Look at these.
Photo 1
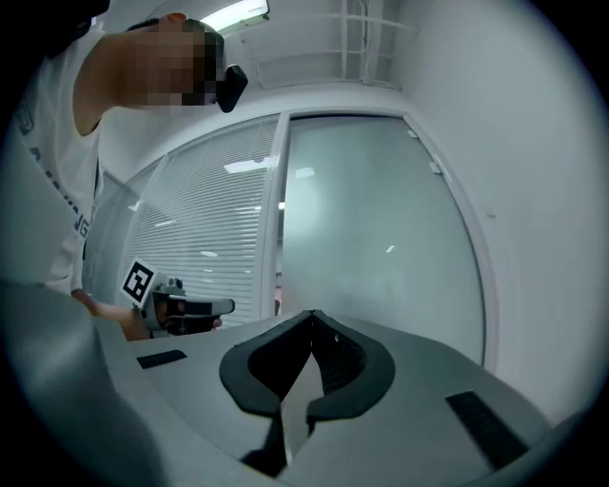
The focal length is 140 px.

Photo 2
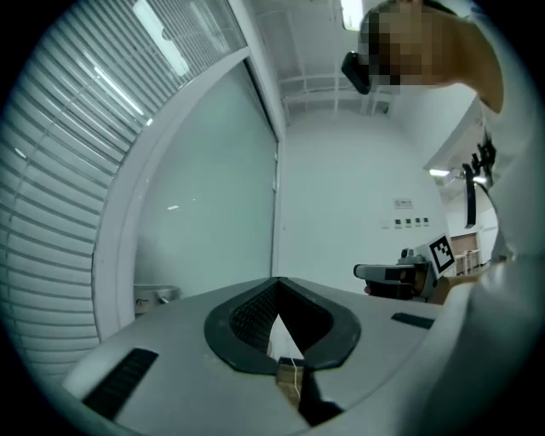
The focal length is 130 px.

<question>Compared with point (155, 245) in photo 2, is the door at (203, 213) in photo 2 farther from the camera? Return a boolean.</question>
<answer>true</answer>
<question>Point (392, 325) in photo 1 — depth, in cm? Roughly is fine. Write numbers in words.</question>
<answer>forty-two centimetres</answer>
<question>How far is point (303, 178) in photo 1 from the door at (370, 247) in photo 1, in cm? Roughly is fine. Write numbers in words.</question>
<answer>forty-eight centimetres</answer>
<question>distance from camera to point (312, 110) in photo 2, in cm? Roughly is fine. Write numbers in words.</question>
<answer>one hundred seventy-seven centimetres</answer>
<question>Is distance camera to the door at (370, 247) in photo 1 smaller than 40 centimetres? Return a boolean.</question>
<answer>false</answer>
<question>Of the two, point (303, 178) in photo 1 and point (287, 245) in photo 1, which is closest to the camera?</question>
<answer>point (287, 245) in photo 1</answer>
